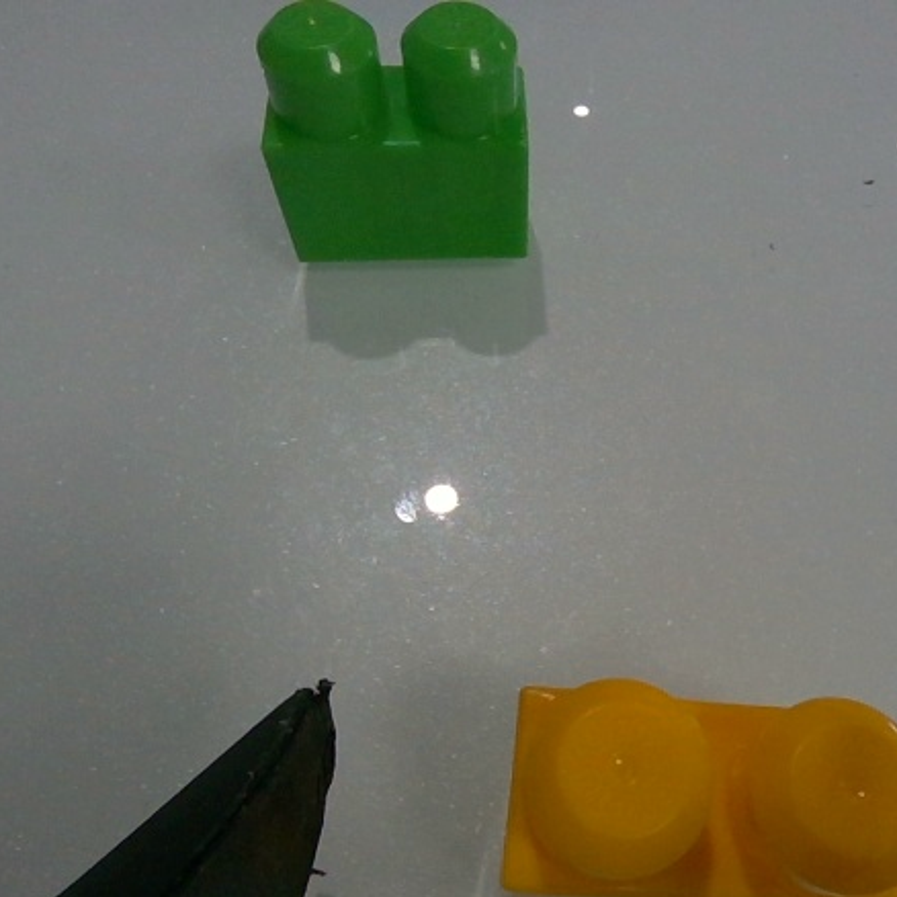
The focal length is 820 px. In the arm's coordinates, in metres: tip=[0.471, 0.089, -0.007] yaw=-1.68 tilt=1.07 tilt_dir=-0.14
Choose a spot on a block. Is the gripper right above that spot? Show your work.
Block: pixel (658, 799)
Where the gripper would land: (619, 719)
Offset right in the picture ≈ 0.006 m
Offset up in the picture ≈ -0.010 m
Picture right, in the arm's axes = (cos(yaw), sin(yaw)) = (cos(-1.68), sin(-1.68)) = (-0.109, -0.994)
Picture up, in the arm's axes = (-sin(yaw), cos(yaw)) = (0.994, -0.109)
Move = offset right × picture right + offset up × picture up = 0.006 × (-0.109, -0.994) + (-0.010) × (0.994, -0.109) = (-0.011, -0.005) m
Target = tip + move = (0.471, 0.089) + (-0.011, -0.005) = (0.460, 0.084) m
Distance to move = √((-0.011)² + (-0.005)²) = 0.012 m
Lined up (within 0.02 m)? 0.012 < 0.02, so yes
